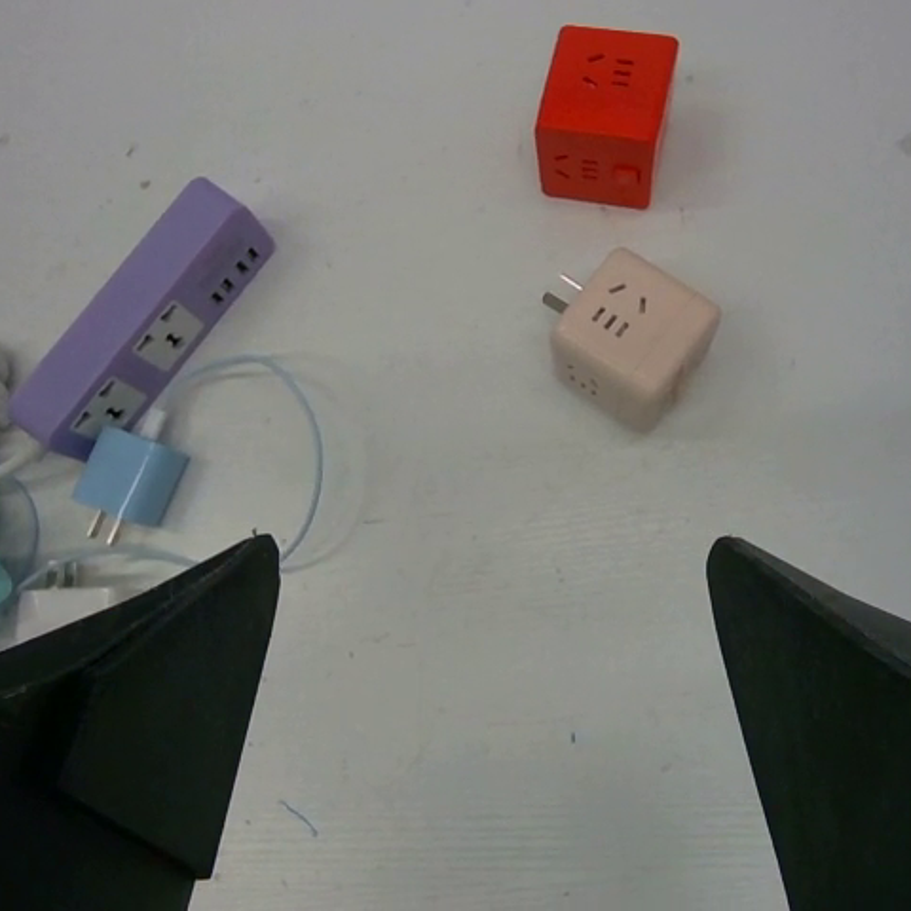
[request] With 100 millimetres more along my pointing direction, would I still be short of the plug at 632,333?
[reply] Yes
[request] What is the lateral distance, with direction, from the gripper tips to the plug at 632,333?
[reply] 59 millimetres right
